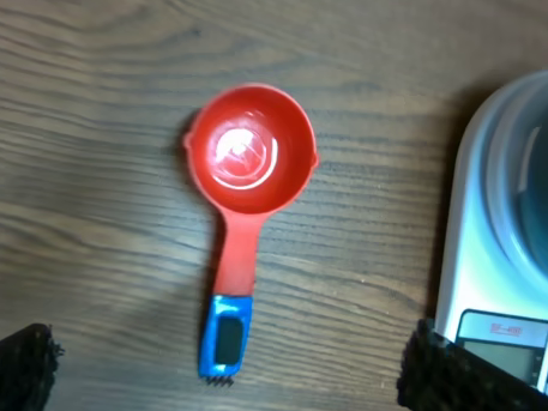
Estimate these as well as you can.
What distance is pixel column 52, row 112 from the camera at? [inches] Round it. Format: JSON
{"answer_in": 7}

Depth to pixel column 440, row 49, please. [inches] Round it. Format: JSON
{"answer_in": 11}

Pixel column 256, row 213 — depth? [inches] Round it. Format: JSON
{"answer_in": 8}

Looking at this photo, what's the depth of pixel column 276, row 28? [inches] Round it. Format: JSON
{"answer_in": 9}

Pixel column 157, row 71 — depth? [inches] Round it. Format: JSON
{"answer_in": 8}

